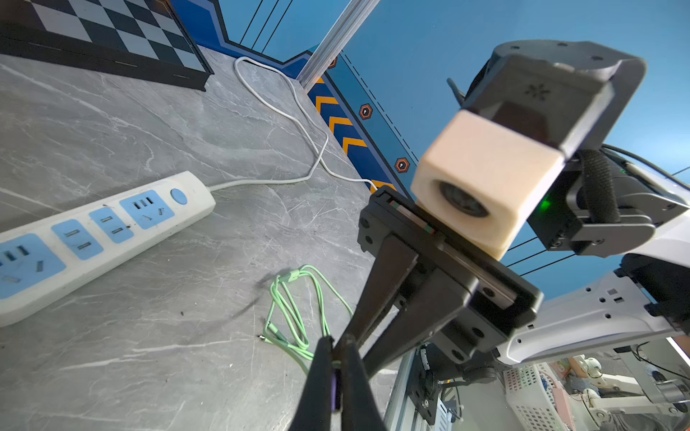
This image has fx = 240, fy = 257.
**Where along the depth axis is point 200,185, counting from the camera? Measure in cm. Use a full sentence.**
Seen from the camera, point 200,185 lies at a depth of 29.4cm.

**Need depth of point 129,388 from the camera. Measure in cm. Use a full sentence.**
In this image, the depth of point 129,388 is roughly 19.2cm.

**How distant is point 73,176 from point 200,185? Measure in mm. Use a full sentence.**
The actual distance between point 200,185 and point 73,176 is close to 107mm.

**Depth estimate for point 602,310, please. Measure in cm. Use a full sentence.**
The camera is separated from point 602,310 by 31.9cm.

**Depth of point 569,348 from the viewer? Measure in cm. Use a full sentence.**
The z-distance from the camera to point 569,348 is 33.9cm.

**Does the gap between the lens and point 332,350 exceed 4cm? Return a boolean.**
true

